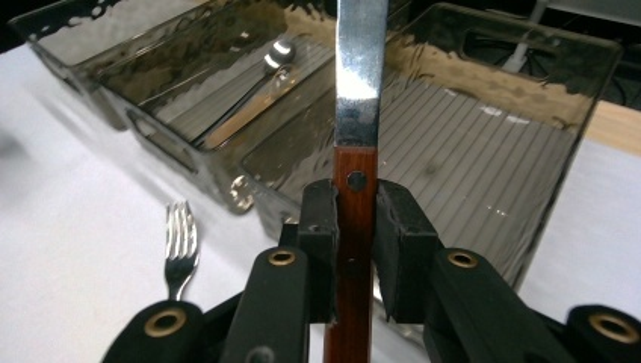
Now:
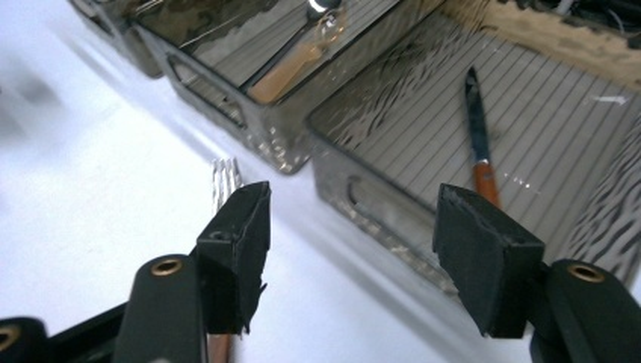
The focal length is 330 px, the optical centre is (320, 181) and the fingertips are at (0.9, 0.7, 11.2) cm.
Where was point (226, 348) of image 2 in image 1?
out of view
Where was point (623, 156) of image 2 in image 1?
[544, 184]
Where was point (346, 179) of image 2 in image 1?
[279, 215]
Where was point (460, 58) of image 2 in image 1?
[400, 102]
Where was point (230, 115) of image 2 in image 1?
[183, 162]
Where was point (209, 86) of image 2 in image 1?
[166, 137]
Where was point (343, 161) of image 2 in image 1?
[273, 198]
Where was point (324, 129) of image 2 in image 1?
[259, 170]
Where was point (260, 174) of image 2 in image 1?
[214, 215]
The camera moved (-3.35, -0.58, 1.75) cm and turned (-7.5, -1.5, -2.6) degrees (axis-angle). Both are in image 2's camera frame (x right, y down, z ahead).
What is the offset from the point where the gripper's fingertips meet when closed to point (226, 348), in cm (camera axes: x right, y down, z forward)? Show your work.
Same point in image 1: out of view, so can't triangulate
Depth ≈ 18.4 cm
Right of the camera = (x - centre x) × depth / focal length = (226 - 320) × 18.4 / 330 = -5.2 cm
Down from the camera = (y - centre y) × depth / focal length = (348 - 181) × 18.4 / 330 = 9.3 cm
Offset = (right, down, depth) - fingertips = (-5.2, 9.3, 18.4) - (0.9, 0.7, 11.2) = (-6.1, 8.6, 7.2) cm
Is that point where the fingertips would close? no
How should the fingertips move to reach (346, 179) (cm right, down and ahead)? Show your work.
Same point in image 1: (279, 215)
Lens distortion: small
Corrected for the turn = (279, 215) rotated by (7.5, 1.5, 2.6) degrees = (287, 170)
Parallax in x = 287 - 346 = -59 px
Pixels from centre = 287 - 320 = -33 px
Depth = (focal length × move right - pixels from centre × move ahead) / parallax = (330 × (-3.35) - (-33) × 1.75) / (-59) = (-1105.5 - (-57.75)) / (-59) = -1047.75 / (-59) = 17.8 cm
Right of the camera = (x - centre x) × depth / focal length = (346 - 320) × 17.8 / 330 = 1.4 cm
Down from the camera = (y - centre y) × depth / focal length = (179 - 181) × 17.8 / 330 = -0.1 cm
Offset = (right, down, depth) - fingertips = (1.4, -0.1, 17.8) - (0.9, 0.7, 11.2) = (0.5, -0.8, 6.6) cm
Is that point where the fingertips would close? no
